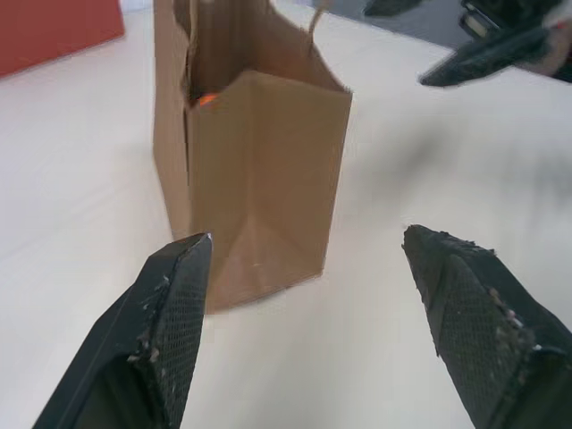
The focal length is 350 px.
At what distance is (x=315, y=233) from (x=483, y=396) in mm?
177

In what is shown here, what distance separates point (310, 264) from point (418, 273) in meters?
0.167

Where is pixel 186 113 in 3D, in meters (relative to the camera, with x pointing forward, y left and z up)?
(0.161, 0.045, 0.047)

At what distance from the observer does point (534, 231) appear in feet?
1.076

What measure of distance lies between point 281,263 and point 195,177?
0.344 feet

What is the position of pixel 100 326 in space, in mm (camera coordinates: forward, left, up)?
(63, 33, -19)

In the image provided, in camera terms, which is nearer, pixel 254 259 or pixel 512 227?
pixel 254 259

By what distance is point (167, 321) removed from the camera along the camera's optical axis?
0.065 meters

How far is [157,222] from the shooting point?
29.1cm

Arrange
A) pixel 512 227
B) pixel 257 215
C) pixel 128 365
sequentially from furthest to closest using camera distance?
pixel 512 227
pixel 257 215
pixel 128 365

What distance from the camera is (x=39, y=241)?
0.267 metres

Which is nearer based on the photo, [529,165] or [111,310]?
[111,310]

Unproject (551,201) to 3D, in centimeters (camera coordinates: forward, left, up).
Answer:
(36.2, -27.4, 1.6)

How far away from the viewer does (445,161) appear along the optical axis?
15.45 inches

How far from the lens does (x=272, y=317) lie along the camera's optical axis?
23.8 centimetres

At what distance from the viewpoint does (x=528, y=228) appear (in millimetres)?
330

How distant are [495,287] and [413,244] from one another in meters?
0.032

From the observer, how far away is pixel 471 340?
6.9 cm

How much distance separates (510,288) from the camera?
0.214 feet

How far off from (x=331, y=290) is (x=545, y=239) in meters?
0.217

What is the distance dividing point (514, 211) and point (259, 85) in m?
0.293

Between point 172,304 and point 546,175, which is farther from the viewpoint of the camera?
point 546,175

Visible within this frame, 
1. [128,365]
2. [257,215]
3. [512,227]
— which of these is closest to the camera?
[128,365]
